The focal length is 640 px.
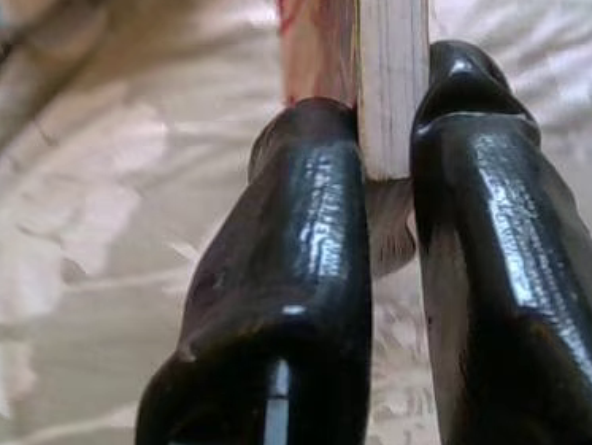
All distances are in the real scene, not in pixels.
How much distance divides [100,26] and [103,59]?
2.4cm

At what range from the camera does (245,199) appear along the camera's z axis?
7.1 centimetres

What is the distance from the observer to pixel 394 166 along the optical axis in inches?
3.09

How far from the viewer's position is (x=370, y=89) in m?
0.078

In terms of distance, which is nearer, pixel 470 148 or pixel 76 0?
pixel 470 148

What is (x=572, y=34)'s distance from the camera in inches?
11.91

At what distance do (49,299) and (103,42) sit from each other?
141 mm

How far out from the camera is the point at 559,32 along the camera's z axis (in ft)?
0.998

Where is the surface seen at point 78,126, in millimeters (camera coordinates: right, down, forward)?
(-102, -46, 305)

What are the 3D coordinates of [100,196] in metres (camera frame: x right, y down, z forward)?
(-0.085, -0.012, 0.285)

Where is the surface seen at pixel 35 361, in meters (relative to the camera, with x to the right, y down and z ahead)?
(-0.098, 0.052, 0.256)

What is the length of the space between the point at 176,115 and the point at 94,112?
0.041 m

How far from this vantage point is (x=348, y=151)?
0.073m

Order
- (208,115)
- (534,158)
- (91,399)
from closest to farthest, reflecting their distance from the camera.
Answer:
(534,158)
(91,399)
(208,115)

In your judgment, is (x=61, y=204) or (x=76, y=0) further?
(x=76, y=0)

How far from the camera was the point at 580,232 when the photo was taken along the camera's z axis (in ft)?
0.210

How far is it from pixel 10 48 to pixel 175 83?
8.5cm

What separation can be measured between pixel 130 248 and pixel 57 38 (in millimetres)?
132

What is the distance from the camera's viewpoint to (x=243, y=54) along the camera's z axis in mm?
316

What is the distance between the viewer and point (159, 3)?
33.9 centimetres

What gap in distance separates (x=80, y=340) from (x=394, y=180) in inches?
8.15

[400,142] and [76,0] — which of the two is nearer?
[400,142]

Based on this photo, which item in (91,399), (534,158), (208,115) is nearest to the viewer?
(534,158)
